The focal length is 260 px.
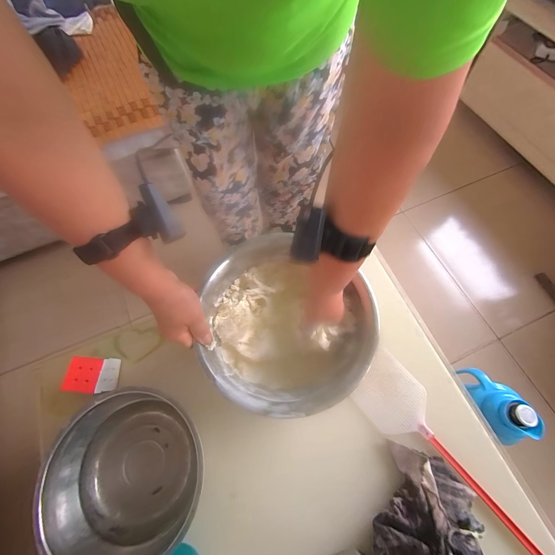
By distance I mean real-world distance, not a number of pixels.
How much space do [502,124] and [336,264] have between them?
1382 mm

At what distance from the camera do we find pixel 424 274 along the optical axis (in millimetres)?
1176

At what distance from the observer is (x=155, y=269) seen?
0.326m

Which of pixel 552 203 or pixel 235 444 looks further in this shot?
pixel 552 203

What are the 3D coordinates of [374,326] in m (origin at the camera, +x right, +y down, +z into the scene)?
(0.149, 0.075, 0.400)

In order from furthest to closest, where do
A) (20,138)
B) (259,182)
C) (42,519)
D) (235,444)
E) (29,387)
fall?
(29,387)
(259,182)
(235,444)
(42,519)
(20,138)

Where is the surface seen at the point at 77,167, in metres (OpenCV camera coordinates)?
(-0.190, -0.104, 0.249)

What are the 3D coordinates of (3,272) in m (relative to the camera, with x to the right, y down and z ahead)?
(-1.004, -0.020, 0.958)

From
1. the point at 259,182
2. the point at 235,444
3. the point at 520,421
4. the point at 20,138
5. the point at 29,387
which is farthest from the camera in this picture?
the point at 29,387

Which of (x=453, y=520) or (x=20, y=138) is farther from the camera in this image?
(x=453, y=520)

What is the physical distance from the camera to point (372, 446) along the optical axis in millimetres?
431

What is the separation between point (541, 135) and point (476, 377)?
1.084m

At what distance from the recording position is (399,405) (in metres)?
0.450

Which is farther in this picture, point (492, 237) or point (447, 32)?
point (492, 237)

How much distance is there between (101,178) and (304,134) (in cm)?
42.2

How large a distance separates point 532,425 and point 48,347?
1.351 metres

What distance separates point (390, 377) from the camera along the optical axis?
1.548 feet

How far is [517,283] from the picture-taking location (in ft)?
3.481

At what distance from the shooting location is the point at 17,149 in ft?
0.714

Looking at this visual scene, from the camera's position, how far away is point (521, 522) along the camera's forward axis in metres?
0.382

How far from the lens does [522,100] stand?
1063 mm

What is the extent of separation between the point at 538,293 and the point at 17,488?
6.424 feet

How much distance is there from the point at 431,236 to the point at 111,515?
1.517 meters
